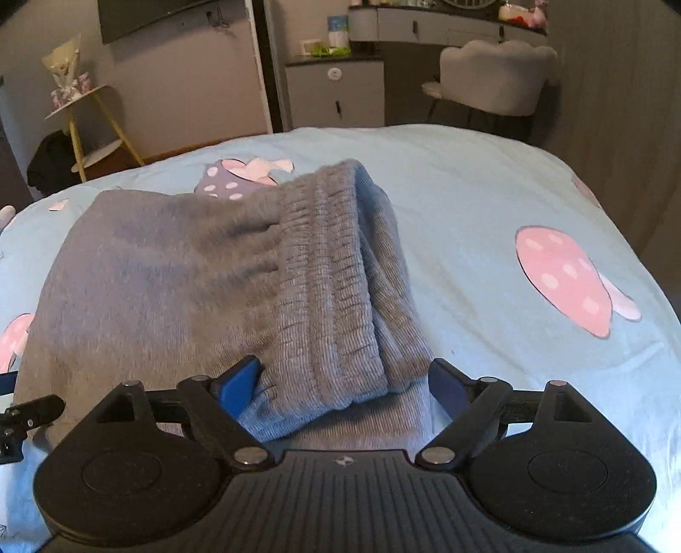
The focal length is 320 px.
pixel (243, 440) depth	63 millimeters
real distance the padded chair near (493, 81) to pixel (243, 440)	1185 millimeters
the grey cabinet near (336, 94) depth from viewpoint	1092 millimeters
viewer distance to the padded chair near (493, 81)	821 millimeters
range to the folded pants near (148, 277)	205 millimeters
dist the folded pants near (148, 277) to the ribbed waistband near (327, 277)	145 millimeters
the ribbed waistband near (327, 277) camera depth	158 millimeters
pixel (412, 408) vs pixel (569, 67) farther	pixel (569, 67)
